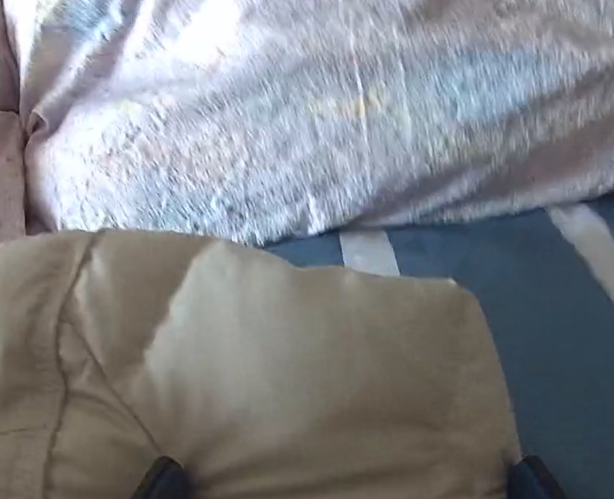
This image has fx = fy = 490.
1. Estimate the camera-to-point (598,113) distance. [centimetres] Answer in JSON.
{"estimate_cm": 23.8}
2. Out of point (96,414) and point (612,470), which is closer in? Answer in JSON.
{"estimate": "point (96,414)"}
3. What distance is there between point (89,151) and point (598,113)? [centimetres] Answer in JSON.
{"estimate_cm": 31.6}
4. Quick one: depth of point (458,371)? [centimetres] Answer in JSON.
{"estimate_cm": 11.4}
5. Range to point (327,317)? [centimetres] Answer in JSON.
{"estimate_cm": 12.3}
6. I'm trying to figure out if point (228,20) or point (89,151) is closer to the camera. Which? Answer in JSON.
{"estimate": "point (228,20)"}
